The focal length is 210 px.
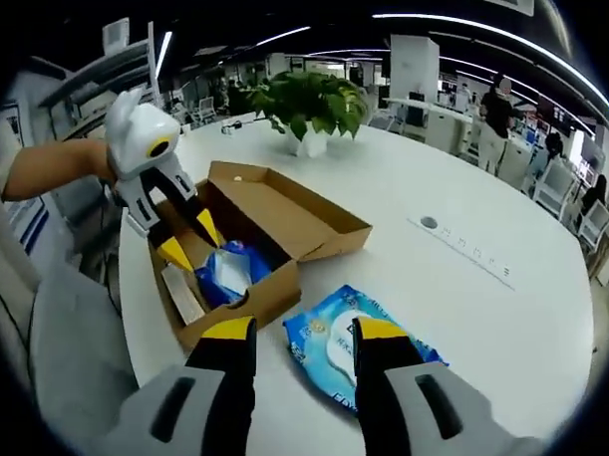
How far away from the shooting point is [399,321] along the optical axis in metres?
0.246

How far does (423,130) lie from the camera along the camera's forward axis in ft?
11.690

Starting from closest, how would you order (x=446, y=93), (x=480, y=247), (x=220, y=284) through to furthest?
(x=220, y=284) → (x=480, y=247) → (x=446, y=93)

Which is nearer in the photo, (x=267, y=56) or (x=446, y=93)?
(x=446, y=93)

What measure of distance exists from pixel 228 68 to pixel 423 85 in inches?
209.44

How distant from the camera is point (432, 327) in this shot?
0.752ft

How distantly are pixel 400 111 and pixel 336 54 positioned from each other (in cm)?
293.4

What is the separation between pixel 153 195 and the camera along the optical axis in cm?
56.0

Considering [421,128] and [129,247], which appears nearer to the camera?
[129,247]

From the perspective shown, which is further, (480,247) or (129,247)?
(129,247)

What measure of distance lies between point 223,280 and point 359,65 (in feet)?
21.675

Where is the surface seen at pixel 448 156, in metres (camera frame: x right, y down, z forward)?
(0.607, -0.301, 0.701)

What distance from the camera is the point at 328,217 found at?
1.250 feet

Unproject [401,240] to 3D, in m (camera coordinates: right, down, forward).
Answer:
(0.179, 0.023, 0.361)

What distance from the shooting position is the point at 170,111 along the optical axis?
4.062 m

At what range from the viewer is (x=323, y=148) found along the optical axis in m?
0.685

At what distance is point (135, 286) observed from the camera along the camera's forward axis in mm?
294

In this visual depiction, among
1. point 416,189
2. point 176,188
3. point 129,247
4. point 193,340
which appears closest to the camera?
point 193,340

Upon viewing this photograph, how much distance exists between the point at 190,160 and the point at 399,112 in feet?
14.782

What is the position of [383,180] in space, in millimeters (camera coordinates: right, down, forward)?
(213, -128, 531)

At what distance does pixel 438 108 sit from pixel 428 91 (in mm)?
1949

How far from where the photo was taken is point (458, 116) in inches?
81.00

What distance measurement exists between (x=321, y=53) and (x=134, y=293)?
6963 millimetres
